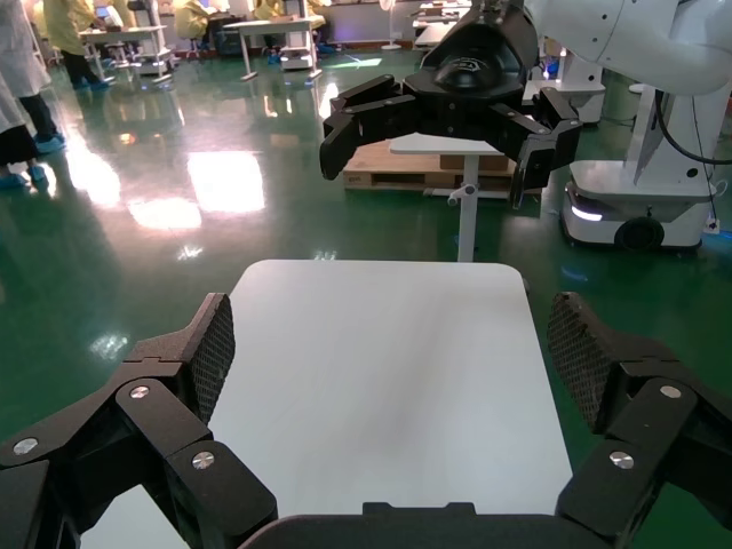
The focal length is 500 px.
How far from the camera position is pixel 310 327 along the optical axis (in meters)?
0.85

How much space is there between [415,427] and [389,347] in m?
0.17

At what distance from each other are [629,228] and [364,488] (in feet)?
6.15

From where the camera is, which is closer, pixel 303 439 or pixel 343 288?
pixel 303 439

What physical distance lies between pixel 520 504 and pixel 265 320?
0.49 meters

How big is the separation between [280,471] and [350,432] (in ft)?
0.35

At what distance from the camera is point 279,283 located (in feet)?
3.14

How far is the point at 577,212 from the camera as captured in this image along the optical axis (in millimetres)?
2133

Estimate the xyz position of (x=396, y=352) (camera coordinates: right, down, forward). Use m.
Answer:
(0.048, 0.127, 0.805)

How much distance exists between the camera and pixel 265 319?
864 millimetres

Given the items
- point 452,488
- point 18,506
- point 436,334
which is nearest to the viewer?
point 18,506

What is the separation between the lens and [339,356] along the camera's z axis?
79.6 centimetres

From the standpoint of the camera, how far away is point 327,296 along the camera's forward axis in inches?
36.51

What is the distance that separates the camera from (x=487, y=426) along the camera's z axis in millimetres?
681

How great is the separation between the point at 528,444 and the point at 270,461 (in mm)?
337

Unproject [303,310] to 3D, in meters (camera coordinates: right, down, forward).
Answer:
(-0.112, 0.065, 0.890)

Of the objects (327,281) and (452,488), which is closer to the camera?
(452,488)

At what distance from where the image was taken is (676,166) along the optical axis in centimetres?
194.1

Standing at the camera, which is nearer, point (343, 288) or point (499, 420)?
point (499, 420)

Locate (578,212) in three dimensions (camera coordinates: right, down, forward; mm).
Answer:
(896, -263, 2130)

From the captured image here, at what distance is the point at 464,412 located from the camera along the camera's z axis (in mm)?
702

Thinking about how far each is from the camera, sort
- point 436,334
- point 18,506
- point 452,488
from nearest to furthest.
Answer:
point 18,506, point 452,488, point 436,334

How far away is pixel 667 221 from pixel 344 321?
5.745 feet
